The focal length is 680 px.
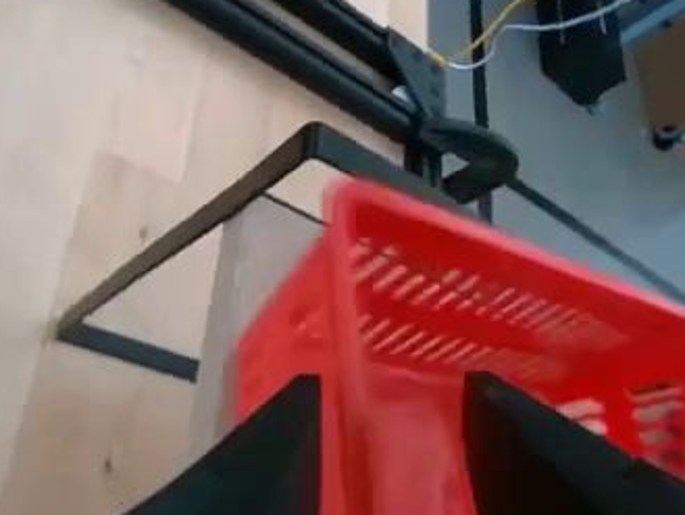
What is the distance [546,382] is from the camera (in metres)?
0.22

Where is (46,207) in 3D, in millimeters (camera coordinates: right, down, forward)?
(-131, -22, 296)

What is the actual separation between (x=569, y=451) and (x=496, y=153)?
42.1cm

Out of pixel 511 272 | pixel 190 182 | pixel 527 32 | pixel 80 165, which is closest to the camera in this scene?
pixel 511 272

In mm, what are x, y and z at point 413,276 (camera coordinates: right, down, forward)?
(16, 4, 156)

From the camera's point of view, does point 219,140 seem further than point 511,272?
Yes

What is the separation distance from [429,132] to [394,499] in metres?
0.34

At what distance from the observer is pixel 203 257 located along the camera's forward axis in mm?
340

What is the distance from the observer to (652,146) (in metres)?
3.36

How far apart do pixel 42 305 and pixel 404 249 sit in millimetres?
193

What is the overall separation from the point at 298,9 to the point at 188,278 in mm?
208

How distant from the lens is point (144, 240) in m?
0.32

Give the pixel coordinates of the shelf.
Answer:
[263, 290]

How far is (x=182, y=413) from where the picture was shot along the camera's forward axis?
304mm

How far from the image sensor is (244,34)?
403mm

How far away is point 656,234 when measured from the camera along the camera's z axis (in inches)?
120.47

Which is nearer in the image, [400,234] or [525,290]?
[400,234]

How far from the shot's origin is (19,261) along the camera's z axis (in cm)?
27.9
